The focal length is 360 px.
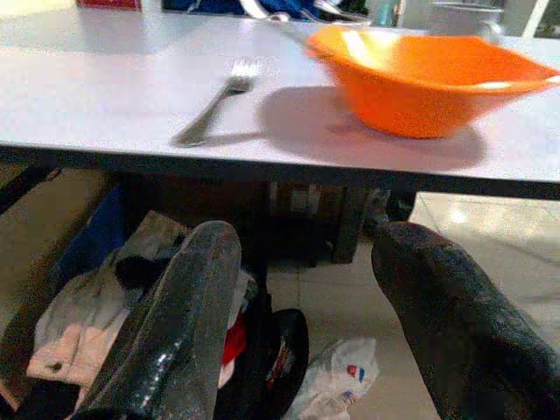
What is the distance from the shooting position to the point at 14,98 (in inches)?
12.34

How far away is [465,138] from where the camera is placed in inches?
11.43

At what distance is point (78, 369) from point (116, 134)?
473 millimetres

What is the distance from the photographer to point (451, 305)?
67 mm

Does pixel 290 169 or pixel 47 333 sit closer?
pixel 290 169

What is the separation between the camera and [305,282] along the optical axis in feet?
3.238

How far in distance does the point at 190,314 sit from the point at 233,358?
64.6 cm

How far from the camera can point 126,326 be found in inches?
2.48

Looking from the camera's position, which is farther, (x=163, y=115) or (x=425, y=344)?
(x=163, y=115)

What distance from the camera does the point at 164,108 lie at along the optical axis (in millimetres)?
305

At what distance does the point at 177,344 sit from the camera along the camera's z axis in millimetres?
58

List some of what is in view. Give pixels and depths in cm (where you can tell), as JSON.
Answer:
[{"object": "bowl", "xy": [421, 79]}, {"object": "fork", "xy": [213, 108], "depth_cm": 29.4}, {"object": "white plastic bag", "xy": [337, 377], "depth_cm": 77.7}]

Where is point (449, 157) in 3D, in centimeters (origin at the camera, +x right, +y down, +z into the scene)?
(12.9, -3.7, 26.6)

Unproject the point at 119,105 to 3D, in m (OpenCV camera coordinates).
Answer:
(-0.139, -0.089, 0.308)

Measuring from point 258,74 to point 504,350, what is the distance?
15.19 inches

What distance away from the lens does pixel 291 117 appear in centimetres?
30.9

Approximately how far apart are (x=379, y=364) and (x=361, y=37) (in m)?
0.748

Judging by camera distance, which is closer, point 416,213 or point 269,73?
point 269,73
